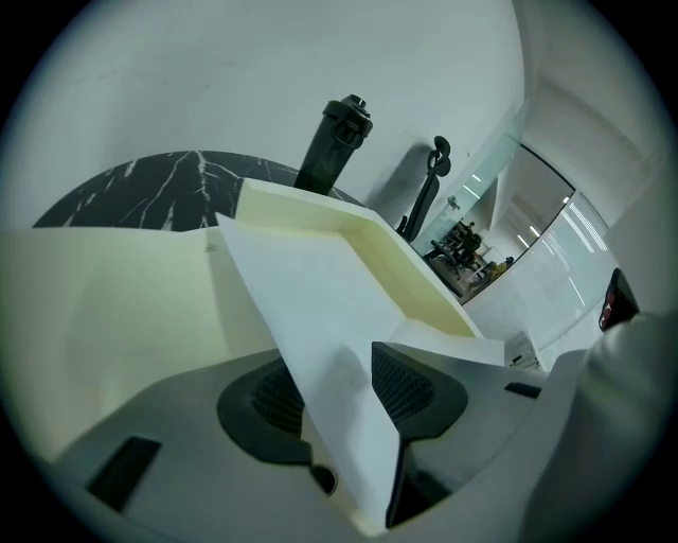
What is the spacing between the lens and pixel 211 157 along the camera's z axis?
0.269 meters

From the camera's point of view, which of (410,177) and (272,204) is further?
(410,177)

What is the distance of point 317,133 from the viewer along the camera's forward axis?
0.231 meters

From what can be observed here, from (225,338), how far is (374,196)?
1.062m

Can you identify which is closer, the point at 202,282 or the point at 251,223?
the point at 202,282

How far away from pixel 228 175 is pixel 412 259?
1.222 feet

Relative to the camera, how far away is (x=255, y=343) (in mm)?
109

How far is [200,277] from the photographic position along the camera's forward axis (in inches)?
4.52

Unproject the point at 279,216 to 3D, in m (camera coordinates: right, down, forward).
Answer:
(-0.076, -0.065, 0.184)

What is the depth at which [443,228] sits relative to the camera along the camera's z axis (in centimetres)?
172.1

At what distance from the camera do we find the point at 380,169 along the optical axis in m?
0.812

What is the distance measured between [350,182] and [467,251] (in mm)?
3619

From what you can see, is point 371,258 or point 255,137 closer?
point 371,258

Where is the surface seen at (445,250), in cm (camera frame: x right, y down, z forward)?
(85.9, -15.4, 117.9)

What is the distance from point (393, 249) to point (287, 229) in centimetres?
15.6

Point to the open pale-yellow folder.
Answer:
(106, 307)

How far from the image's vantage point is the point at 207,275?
0.119 meters

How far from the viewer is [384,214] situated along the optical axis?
1163mm
